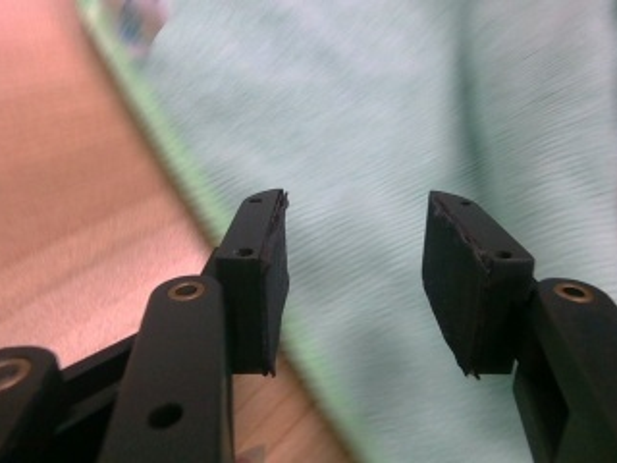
Quick check: how far is the blurred cloth at pixel (384, 124) from the spot at pixel (280, 274)?
Options: 6.7 cm | 4.3 cm | 16.5 cm | 10.5 cm
Answer:
10.5 cm
Estimate the distance between the camera and the spot at pixel (120, 85).
Options: 14.4 cm | 28.2 cm
Answer:
14.4 cm
What is the true 3D distance from the spot at pixel (72, 299) to the spot at pixel (120, 85)?
Options: 7.6 cm | 4.3 cm
Answer:
7.6 cm
Are the camera and the blurred cloth at pixel (384, 124) separated by more than 40 cm?
Options: Yes | No
Answer:
No
